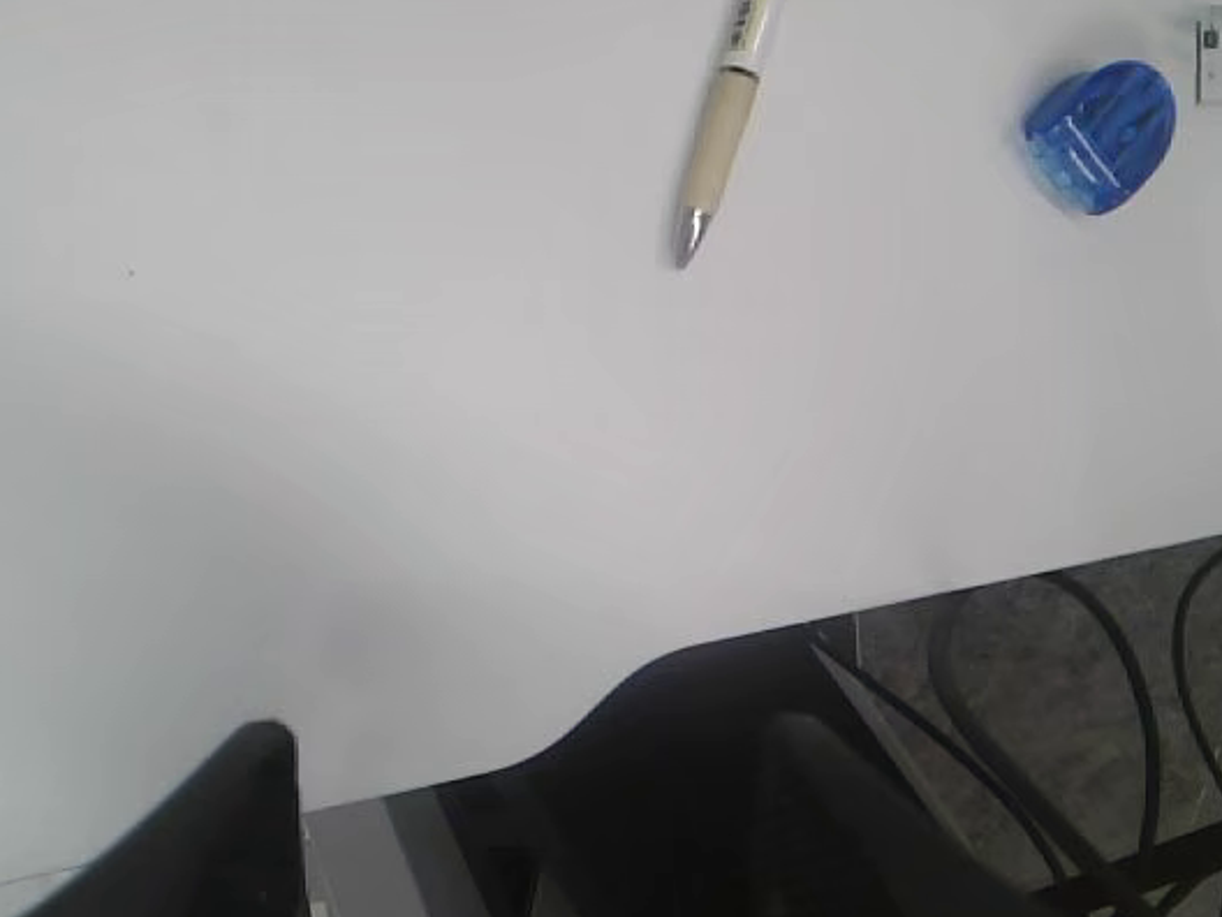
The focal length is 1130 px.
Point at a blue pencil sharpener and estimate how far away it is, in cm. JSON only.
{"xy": [1100, 133], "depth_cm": 33.6}
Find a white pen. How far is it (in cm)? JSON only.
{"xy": [734, 86], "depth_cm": 31.5}
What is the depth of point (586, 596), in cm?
33.2
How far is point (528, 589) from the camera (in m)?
0.327
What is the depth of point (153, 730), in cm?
30.7
